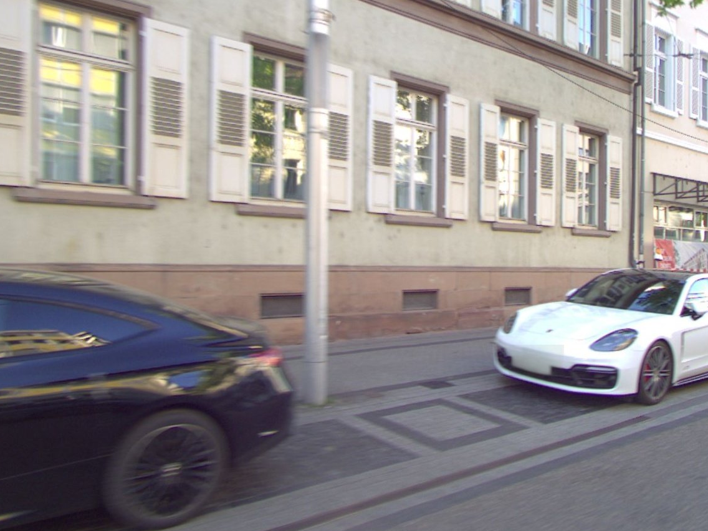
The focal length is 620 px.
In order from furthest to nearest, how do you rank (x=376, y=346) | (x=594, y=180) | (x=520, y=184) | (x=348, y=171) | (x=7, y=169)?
(x=594, y=180), (x=520, y=184), (x=348, y=171), (x=376, y=346), (x=7, y=169)

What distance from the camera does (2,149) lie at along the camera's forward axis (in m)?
7.65

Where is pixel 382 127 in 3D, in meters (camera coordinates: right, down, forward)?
(0.53, -2.37, 10.96)

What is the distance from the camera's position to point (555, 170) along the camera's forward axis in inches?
546

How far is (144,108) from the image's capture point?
8.57 metres

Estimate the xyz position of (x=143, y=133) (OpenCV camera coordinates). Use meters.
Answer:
(-2.84, -1.73, 8.59)

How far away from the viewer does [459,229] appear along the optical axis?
12211 millimetres

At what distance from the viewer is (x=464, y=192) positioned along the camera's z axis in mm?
12203

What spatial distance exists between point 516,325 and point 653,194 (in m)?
11.4

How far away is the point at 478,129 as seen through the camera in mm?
12484

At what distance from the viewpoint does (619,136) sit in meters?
15.4

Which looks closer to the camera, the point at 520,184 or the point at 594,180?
the point at 520,184

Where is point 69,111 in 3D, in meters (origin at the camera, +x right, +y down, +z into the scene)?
(-3.90, -2.04, 8.77)

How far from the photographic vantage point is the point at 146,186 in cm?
863

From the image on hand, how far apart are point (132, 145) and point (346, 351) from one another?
413cm

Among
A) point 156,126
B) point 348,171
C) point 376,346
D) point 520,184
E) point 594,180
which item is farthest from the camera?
point 594,180

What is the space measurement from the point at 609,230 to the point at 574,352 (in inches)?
386

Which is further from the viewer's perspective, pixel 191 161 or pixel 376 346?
pixel 376 346

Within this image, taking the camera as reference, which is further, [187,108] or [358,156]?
[358,156]

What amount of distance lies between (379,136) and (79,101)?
4.79 m

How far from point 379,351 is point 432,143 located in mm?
4658

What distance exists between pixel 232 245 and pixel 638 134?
1186 cm

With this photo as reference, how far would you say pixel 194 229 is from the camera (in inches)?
357
